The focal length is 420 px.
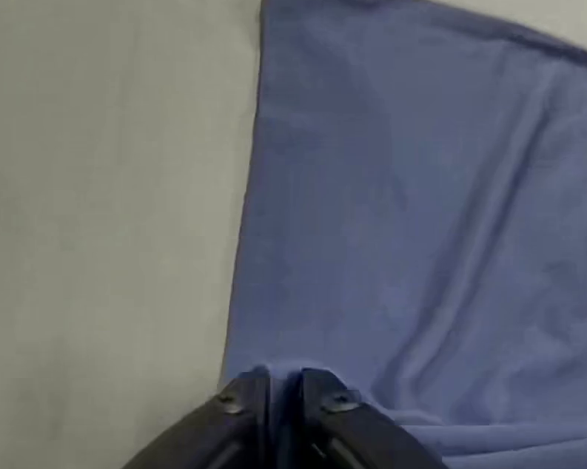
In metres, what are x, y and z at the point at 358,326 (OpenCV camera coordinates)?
(0.033, 0.047, 0.212)

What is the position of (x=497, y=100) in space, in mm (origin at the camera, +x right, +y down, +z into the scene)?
(172, -108, 316)

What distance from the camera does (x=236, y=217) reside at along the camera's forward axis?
229 mm

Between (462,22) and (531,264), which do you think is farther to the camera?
(462,22)

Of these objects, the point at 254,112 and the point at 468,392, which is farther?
the point at 254,112

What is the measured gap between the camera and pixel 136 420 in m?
0.173

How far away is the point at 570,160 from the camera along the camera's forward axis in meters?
0.299

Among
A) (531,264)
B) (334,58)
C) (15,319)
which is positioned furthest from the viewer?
(334,58)

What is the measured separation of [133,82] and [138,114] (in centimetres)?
3.1

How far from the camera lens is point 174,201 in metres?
0.227

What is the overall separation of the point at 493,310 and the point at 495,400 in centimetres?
5.2

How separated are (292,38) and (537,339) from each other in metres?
0.279

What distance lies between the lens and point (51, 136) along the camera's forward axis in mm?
231

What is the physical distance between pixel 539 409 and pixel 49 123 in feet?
1.122

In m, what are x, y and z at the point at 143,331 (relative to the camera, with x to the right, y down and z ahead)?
(-0.071, 0.048, 0.193)

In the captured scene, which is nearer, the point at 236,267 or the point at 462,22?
the point at 236,267

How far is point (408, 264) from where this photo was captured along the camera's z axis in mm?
233

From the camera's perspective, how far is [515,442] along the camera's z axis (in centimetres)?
15.5

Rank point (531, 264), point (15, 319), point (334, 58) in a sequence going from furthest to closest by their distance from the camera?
point (334, 58), point (531, 264), point (15, 319)

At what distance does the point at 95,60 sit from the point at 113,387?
0.227 meters

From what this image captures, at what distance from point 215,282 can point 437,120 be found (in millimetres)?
199

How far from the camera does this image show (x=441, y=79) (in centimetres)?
31.8

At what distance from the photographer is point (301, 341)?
0.203m
